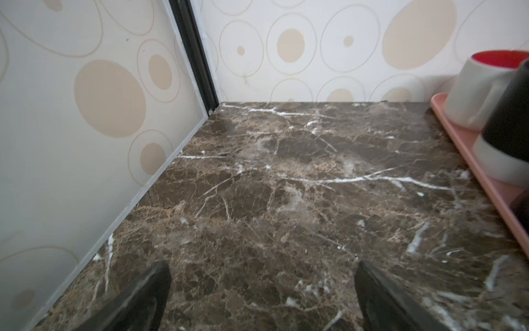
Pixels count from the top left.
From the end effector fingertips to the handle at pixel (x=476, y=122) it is 34.7 cm.
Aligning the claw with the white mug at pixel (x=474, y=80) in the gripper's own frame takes 27.9 cm to the right and 7.2 cm up.
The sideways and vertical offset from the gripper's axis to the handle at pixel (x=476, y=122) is 29.4 cm to the right and 2.4 cm up.
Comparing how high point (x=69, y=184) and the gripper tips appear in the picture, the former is higher.
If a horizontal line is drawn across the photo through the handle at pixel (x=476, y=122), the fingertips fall below it.
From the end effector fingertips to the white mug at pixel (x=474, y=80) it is 34.8 cm.
